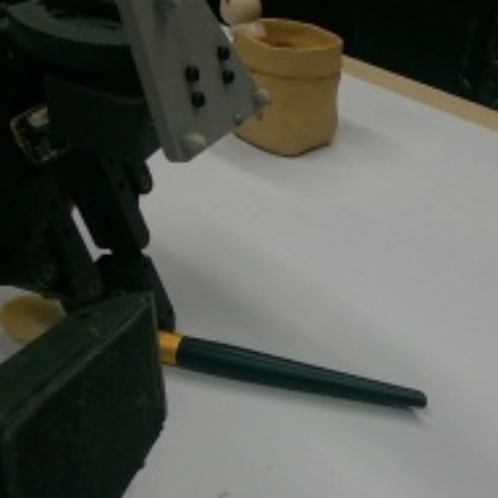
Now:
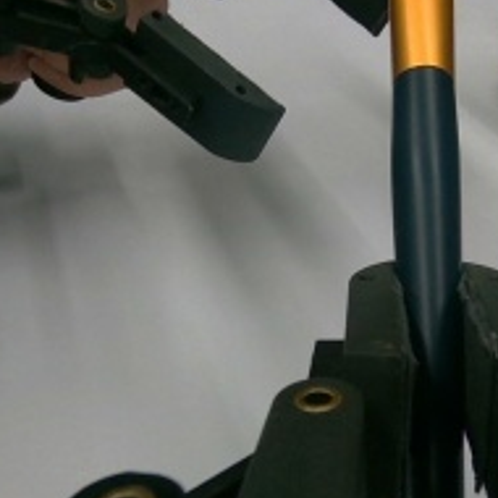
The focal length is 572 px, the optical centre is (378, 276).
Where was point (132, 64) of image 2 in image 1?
moved
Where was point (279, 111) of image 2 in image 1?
moved
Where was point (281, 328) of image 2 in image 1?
hidden
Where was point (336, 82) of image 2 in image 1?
hidden
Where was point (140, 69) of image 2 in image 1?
moved
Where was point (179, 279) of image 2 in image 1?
out of view
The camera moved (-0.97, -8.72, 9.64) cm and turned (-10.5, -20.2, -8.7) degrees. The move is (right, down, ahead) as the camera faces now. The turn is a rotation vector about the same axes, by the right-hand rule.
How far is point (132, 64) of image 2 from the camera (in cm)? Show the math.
Match in image 1: it moved, so can't triangulate
Estimated depth ≈ 14.4 cm
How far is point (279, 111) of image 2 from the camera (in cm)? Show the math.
Match in image 1: it moved, so can't triangulate
Estimated depth ≈ 14.6 cm
